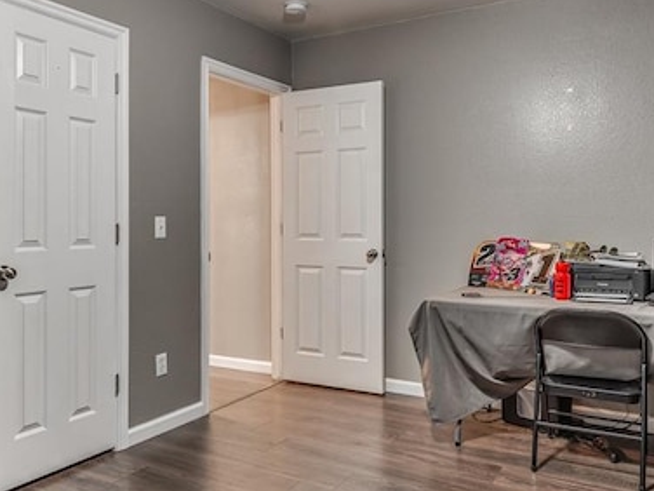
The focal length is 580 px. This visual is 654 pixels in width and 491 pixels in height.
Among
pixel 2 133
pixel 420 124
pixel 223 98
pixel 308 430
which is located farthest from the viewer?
pixel 223 98

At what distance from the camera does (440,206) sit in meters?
3.85

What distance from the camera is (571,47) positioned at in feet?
11.1

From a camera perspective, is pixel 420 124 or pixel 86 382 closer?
pixel 86 382

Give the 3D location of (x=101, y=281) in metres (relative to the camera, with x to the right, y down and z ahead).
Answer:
(-1.15, 0.18, 3.01)

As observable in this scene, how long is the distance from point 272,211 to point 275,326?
876 mm

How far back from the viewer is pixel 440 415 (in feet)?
9.97

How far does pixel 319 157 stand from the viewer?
413 centimetres

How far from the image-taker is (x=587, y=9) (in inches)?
131

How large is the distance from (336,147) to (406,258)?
3.03 ft

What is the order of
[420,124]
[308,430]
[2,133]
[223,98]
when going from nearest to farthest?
[2,133] < [308,430] < [420,124] < [223,98]

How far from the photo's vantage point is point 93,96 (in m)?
2.95

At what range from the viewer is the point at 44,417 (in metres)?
2.76

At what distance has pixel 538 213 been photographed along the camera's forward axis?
3510mm

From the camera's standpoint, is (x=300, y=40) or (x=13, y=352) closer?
(x=13, y=352)

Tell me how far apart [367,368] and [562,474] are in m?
1.57

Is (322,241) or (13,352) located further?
(322,241)

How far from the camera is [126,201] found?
10.2 feet

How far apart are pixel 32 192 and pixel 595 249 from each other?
3001 millimetres

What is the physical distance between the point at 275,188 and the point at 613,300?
2475 mm

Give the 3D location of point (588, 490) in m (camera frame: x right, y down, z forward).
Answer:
(1.15, 1.07, 2.47)

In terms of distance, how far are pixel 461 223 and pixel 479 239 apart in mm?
158

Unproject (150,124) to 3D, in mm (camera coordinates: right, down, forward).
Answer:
(-981, -677, 3266)
